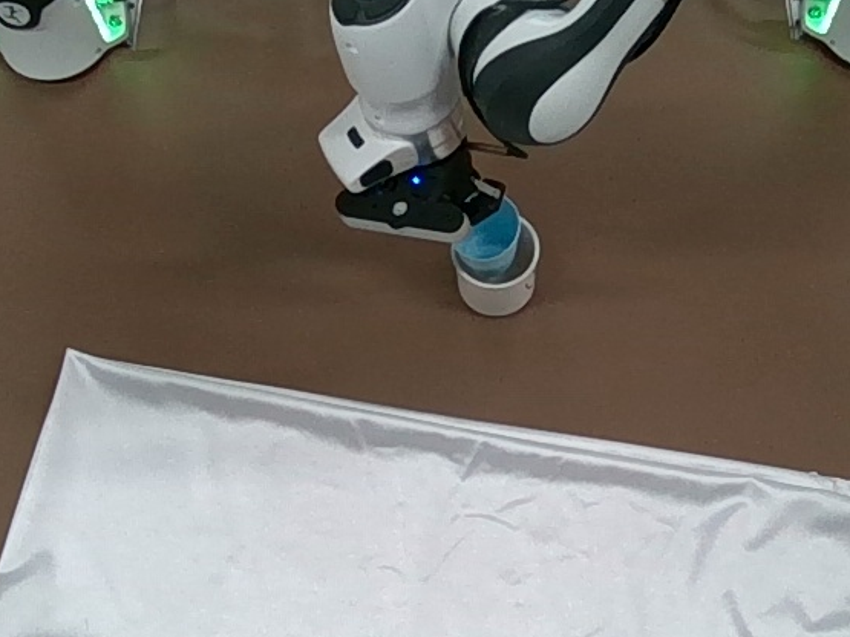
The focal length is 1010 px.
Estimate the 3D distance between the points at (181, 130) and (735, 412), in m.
0.74
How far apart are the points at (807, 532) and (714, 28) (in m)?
0.65
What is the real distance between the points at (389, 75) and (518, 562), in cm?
51.8
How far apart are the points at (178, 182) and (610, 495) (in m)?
0.64
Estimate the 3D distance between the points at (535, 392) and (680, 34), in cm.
52.0
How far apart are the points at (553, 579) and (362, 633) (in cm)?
20.3
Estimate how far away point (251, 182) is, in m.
1.22
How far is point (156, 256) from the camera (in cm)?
119.2
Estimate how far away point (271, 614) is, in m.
1.04
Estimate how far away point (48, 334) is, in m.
1.16
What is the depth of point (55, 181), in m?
1.23
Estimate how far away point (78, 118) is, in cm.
125.5
